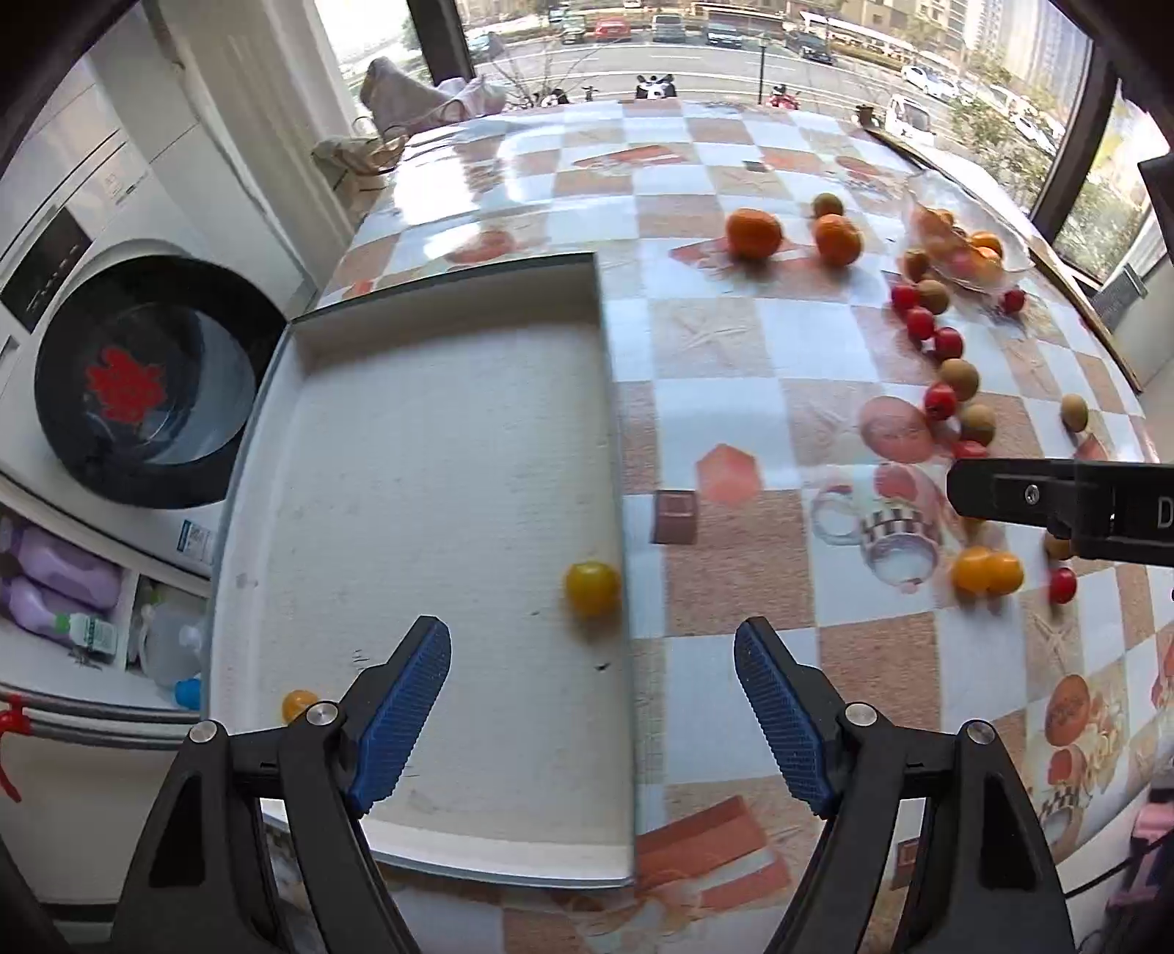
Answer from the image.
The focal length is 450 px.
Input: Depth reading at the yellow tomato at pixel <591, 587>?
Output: 169 millimetres
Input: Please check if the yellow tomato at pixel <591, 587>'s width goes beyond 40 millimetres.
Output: No
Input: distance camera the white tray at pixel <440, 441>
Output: 221 millimetres
